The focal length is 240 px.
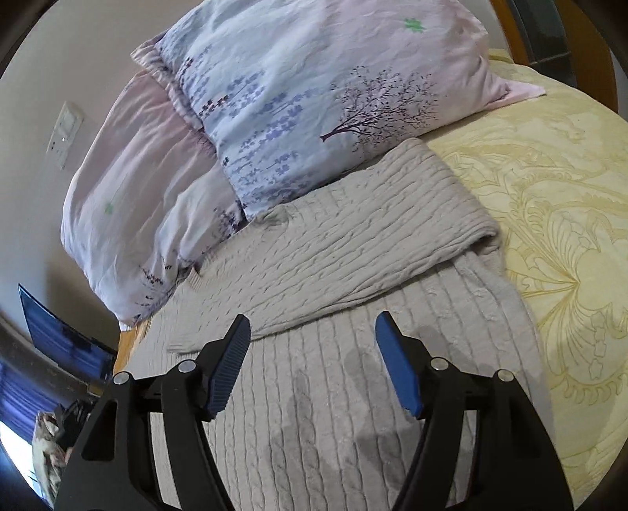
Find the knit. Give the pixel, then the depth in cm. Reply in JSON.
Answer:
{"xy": [322, 412], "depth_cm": 14.4}

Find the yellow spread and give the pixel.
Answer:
(550, 219)

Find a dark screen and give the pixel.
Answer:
[59,337]

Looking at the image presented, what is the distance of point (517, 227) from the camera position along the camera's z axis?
129 mm

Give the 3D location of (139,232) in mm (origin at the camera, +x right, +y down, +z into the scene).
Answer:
(-302, -39, 337)

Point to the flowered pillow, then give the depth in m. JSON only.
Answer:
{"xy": [314, 90], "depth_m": 0.215}

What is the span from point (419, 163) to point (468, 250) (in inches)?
3.84

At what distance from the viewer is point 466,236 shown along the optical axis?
0.432 feet

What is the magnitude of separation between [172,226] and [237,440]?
1.048 feet

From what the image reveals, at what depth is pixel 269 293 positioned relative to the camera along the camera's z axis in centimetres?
24.7

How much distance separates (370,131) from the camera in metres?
0.235

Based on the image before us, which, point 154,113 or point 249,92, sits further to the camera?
point 154,113

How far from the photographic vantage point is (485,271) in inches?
4.99

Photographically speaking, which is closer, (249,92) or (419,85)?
(419,85)

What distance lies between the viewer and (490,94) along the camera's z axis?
0.625 feet

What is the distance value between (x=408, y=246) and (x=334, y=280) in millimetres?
69

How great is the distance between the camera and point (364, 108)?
0.719 ft

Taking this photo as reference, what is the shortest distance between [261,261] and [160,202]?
0.211m

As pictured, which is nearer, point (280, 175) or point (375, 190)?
point (375, 190)

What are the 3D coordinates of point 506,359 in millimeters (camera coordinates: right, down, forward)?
(110, 60, 95)

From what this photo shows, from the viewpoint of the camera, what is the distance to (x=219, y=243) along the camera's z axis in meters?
0.365

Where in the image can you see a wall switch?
[65,133]
